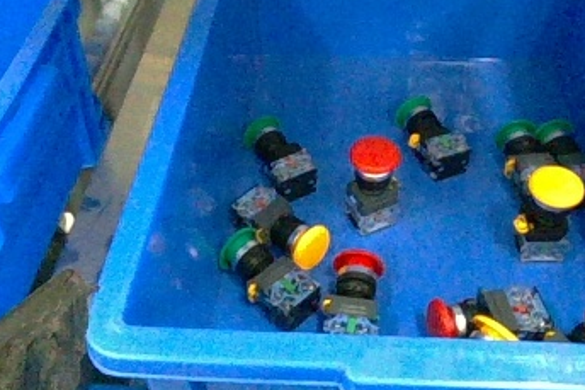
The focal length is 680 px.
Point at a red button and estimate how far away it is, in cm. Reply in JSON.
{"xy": [373, 155], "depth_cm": 51.8}
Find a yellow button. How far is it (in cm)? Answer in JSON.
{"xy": [555, 189], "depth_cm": 50.7}
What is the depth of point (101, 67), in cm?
68.9
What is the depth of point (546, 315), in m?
0.457
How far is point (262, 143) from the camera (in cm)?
60.6
